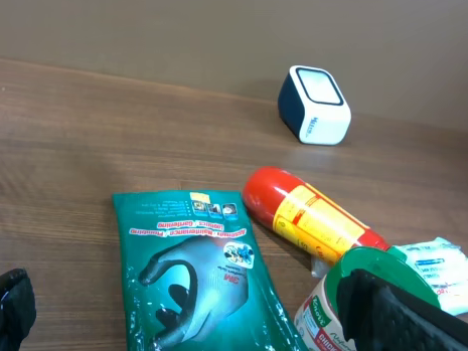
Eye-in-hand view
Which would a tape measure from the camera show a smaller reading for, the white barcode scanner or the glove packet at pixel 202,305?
The glove packet
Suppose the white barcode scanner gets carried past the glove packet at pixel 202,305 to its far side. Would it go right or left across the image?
Left
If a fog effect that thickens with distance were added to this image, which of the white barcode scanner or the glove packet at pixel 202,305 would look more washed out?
The white barcode scanner
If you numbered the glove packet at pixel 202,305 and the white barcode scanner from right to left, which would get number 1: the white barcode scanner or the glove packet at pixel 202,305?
The white barcode scanner
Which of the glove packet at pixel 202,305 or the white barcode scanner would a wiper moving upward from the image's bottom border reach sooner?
The glove packet
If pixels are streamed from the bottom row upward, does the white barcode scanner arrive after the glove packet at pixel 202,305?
Yes
